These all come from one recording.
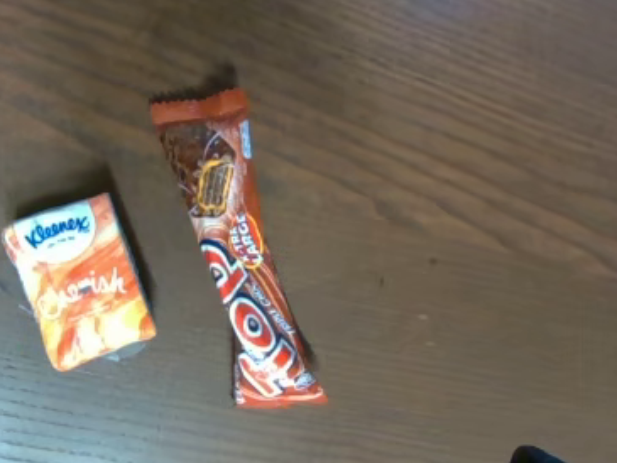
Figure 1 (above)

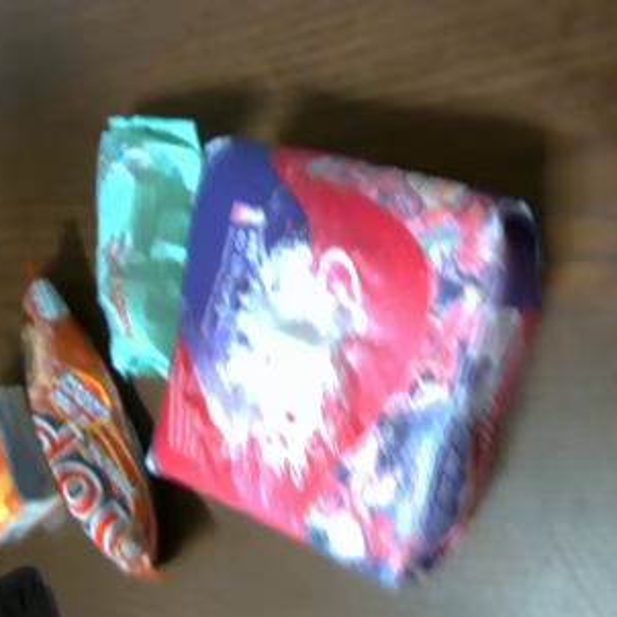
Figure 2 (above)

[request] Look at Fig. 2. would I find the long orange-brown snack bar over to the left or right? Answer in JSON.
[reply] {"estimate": "left"}
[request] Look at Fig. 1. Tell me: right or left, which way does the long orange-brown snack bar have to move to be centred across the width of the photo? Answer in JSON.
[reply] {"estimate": "right"}
